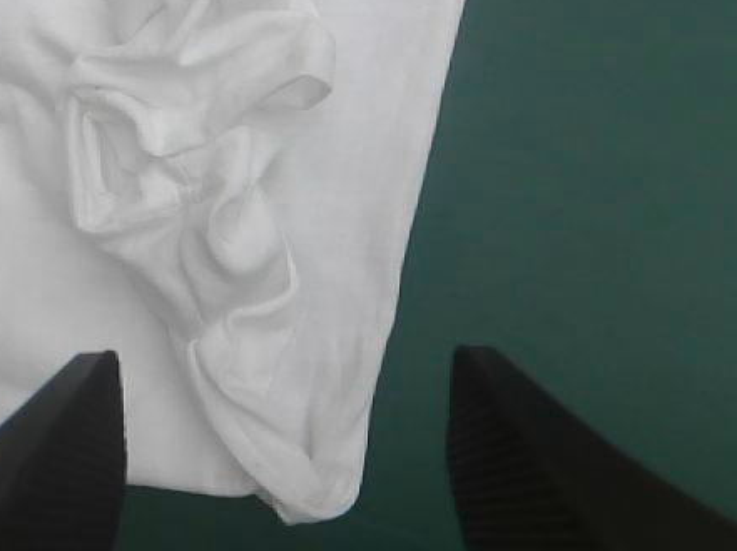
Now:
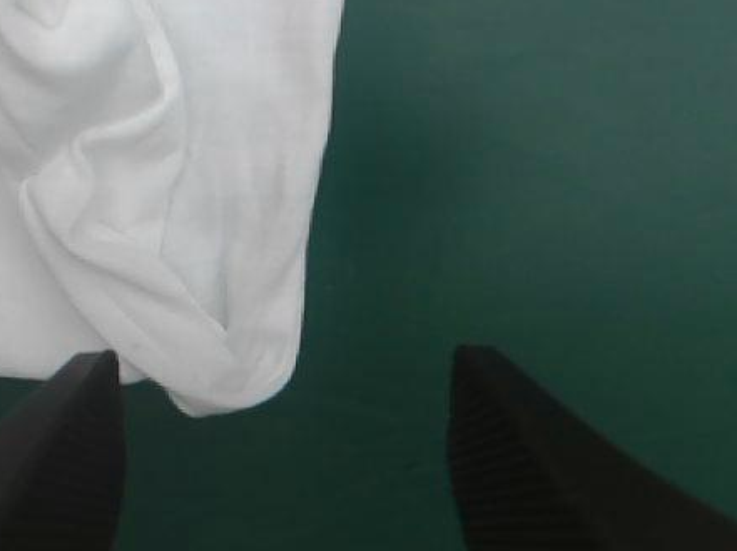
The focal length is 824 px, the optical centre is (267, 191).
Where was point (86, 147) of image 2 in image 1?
[234, 321]
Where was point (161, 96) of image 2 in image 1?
[289, 288]
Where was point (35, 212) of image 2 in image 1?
[197, 363]
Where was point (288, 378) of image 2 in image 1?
[353, 501]
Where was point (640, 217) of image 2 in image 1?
[607, 395]
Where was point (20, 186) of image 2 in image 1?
[189, 345]
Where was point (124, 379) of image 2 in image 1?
[236, 493]
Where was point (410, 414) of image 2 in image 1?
[443, 535]
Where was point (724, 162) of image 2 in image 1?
[662, 360]
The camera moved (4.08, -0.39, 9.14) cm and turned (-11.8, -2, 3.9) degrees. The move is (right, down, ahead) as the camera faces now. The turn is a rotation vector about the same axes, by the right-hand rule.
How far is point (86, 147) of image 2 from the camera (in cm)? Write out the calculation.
Match in image 1: (234, 321)
Lens distortion: small
Without the rotation = (234, 321) rotated by (11.8, 2, -3.9) degrees = (266, 151)
Shift in x = 266 - 86 = 180 px
Pixels from centre = 266 - 267 = -1 px
Depth = (focal length × move right - pixels from centre × move ahead) / shift = (824 × 4.08 - (-1) × 9.14) / 180 = (3361.92 - (-9.14)) / 180 = 3371.06 / 180 = 18.7 cm
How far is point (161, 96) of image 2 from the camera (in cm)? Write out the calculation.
Match in image 1: (289, 288)
Lens distortion: small
Without the rotation = (289, 288) rotated by (11.8, 2, -3.9) degrees = (319, 115)
Shift in x = 319 - 161 = 158 px
Pixels from centre = 319 - 267 = 52 px
Depth = (focal length × move right - pixels from centre × move ahead) / shift = (824 × 4.08 - 52 × 9.14) / 158 = (3361.92 - 475.28) / 158 = 2886.64 / 158 = 18.3 cm
